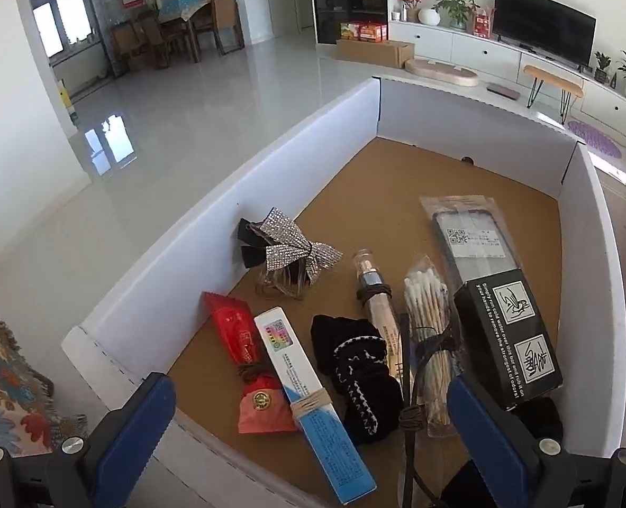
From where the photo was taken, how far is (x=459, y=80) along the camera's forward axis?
6.870 feet

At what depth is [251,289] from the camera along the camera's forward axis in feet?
1.026

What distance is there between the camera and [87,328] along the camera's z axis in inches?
7.74

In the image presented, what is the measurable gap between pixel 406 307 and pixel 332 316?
0.067 m

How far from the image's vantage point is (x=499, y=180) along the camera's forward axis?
0.406 metres

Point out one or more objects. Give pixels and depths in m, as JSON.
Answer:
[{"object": "blue-and-white cream carton", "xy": [320, 414], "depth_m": 0.197}, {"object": "black carton", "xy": [507, 340], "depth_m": 0.208}, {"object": "black cloth", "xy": [359, 377], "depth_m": 0.222}, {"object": "small bottle", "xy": [378, 297], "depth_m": 0.280}, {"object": "bagged phone case", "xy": [475, 239], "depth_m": 0.324}, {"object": "glittery bow", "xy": [285, 250], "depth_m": 0.286}]

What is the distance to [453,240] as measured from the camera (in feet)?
1.070

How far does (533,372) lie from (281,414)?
19.5 centimetres

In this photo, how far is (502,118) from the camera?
0.352 meters

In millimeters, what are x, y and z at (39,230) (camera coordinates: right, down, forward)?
(-1670, -191, 1477)

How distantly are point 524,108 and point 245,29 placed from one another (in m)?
3.350

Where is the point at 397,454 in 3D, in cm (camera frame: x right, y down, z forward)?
(6.3, 14.6, 20.1)

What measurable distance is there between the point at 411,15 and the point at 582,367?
3172 mm

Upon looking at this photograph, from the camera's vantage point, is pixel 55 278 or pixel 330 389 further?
pixel 55 278

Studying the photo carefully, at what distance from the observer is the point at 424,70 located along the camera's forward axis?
220.2cm

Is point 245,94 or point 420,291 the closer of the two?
point 420,291

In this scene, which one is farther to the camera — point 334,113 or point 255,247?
point 334,113

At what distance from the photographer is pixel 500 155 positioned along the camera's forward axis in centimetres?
38.9
